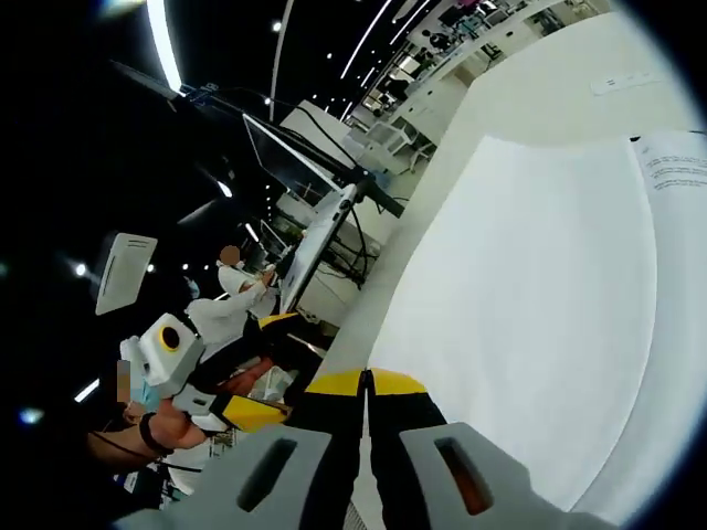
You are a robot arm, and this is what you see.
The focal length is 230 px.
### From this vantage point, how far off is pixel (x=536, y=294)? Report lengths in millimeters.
The depth is 141 millimeters.

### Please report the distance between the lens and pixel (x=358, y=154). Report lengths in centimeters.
Its depth is about 352.2 centimeters.

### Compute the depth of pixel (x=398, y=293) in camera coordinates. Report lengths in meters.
That's 0.332 meters.

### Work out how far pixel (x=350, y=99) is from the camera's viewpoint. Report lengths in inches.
171.4 inches or so.

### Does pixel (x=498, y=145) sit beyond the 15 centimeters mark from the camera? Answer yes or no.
yes

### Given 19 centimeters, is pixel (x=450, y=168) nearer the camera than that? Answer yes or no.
no

